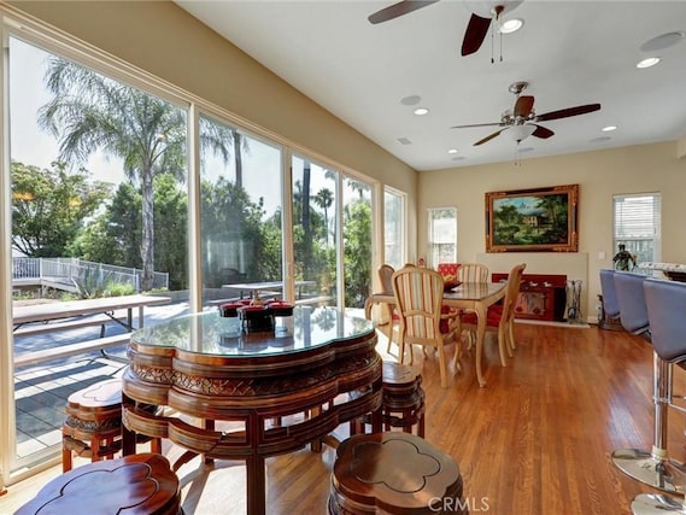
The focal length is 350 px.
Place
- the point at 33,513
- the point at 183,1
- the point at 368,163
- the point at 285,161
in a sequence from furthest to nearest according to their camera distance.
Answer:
the point at 368,163, the point at 285,161, the point at 183,1, the point at 33,513

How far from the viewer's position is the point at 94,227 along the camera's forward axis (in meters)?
2.16

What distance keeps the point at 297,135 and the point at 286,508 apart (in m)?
3.40

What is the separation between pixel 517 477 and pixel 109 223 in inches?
112

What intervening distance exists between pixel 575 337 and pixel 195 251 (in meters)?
5.33

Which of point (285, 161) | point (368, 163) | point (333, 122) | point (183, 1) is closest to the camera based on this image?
point (183, 1)

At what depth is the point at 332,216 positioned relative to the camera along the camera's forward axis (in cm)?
493

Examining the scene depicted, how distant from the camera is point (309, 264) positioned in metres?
4.31

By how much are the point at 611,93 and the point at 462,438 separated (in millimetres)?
4151

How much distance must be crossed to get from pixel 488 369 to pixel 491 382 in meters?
0.40

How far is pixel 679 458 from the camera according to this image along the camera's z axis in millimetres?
2156

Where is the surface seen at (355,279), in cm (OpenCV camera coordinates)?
(18, 34, 551)

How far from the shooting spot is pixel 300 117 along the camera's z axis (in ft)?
13.0

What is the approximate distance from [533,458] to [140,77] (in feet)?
11.3

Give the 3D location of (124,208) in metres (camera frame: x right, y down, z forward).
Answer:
(-1.49, -0.34, 2.33)

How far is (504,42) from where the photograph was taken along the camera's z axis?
302 cm

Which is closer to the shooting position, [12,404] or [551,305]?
[12,404]

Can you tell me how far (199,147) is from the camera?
9.15 ft

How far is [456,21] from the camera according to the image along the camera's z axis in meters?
2.73

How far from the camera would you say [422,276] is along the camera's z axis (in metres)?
3.19

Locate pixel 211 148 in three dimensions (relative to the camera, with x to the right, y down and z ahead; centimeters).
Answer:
(-112, -92, 295)

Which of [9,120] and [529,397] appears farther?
[529,397]

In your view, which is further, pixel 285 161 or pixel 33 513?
pixel 285 161
